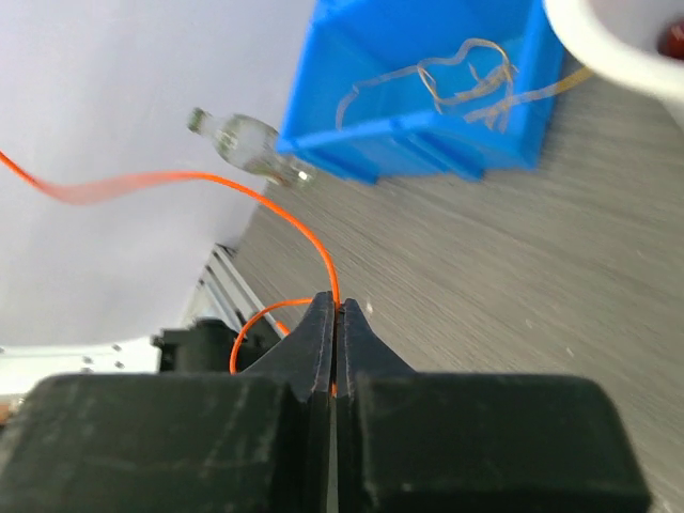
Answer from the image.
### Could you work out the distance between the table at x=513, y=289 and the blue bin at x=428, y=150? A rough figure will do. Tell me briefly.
The estimated distance from the blue bin at x=428, y=150 to the table at x=513, y=289 is 0.13 m.

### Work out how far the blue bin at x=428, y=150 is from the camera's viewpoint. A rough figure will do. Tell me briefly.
From where the picture was taken, the blue bin at x=428, y=150 is about 0.32 m away.

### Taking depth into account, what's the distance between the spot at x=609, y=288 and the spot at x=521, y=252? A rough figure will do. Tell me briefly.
Taking depth into account, the spot at x=609, y=288 and the spot at x=521, y=252 are 0.07 m apart.

